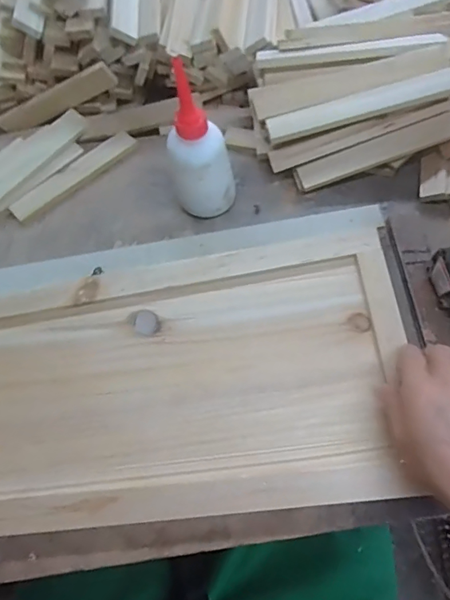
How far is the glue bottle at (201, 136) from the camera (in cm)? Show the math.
Edge pixels: (178, 56), (211, 218)
True span ≈ 15.8 cm
Span in pixels = √((211 - 178)² + (218 - 56)²) = 165 px
Focal length ≈ 450 px
Distance = focal length · true span / span in pixels = 450 · 15.8 / 165 = 43.1 cm
